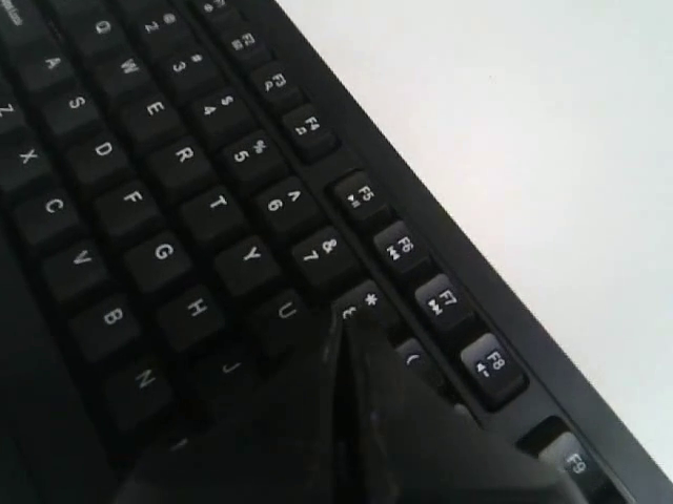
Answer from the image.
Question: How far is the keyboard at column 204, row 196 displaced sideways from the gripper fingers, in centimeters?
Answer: Left: 3.8 centimeters.

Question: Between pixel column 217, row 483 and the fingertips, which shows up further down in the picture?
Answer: Pixel column 217, row 483.

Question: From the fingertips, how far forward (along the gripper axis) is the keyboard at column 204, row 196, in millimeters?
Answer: Approx. 40 millimeters.

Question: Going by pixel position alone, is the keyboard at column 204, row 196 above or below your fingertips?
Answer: Above.

